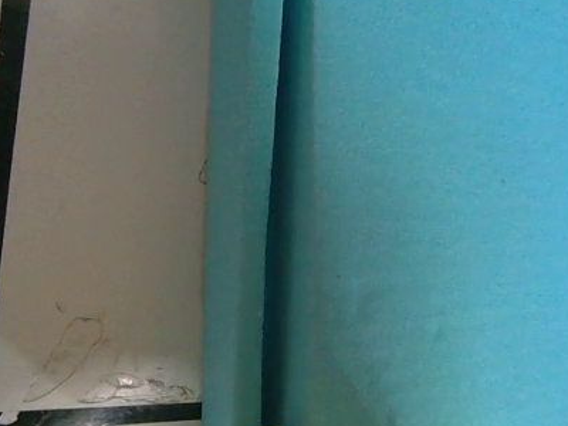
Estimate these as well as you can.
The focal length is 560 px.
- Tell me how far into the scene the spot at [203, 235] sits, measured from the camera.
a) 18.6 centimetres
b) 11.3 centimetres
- b
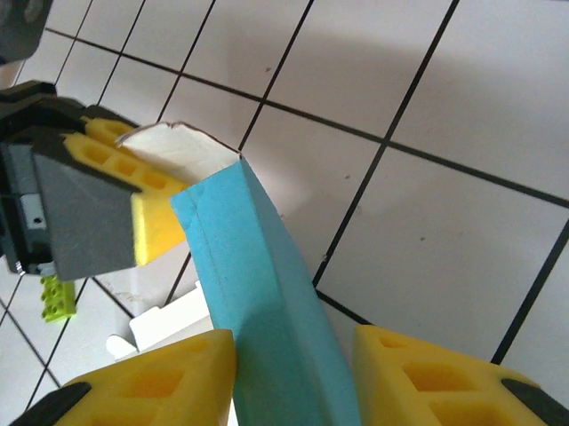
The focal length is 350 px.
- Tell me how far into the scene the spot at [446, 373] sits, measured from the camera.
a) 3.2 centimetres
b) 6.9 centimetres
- b
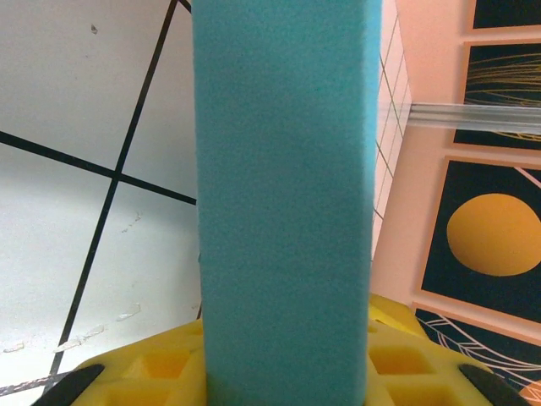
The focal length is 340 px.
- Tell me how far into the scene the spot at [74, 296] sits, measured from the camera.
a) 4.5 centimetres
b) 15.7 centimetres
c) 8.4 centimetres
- b
